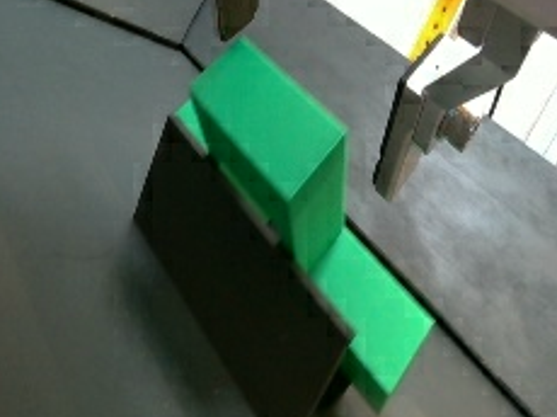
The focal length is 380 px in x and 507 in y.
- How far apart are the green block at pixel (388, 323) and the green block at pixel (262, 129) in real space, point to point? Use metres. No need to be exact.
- 0.08 m.
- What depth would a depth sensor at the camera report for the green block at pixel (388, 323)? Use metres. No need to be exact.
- 0.16 m.
